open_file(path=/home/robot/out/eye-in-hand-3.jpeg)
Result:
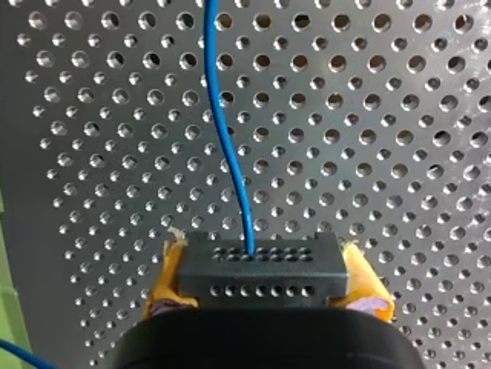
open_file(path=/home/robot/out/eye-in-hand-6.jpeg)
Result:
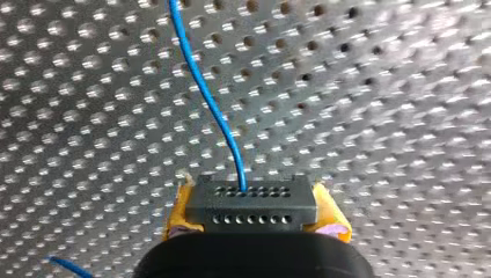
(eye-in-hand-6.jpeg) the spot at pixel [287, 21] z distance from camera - 208mm
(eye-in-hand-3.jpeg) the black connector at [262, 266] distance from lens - 113mm
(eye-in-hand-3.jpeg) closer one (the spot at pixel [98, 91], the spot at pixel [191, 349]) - the spot at pixel [191, 349]
